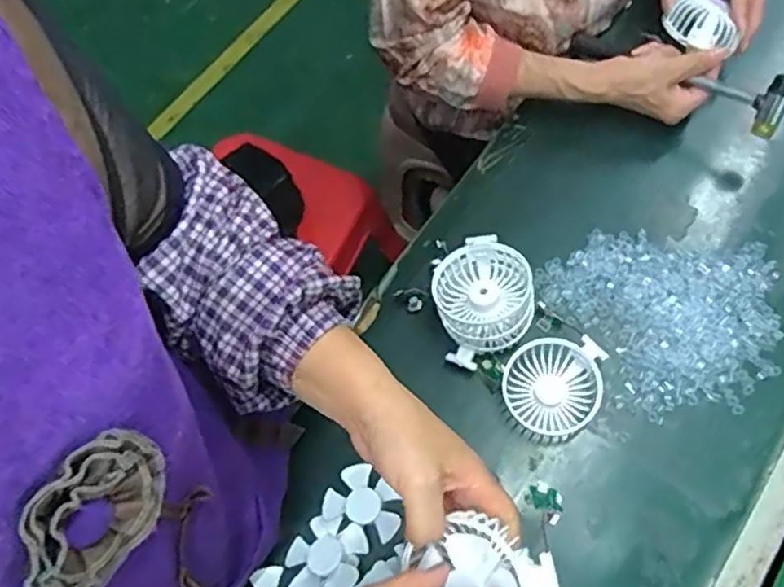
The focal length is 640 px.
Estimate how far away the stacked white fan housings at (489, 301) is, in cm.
61.2
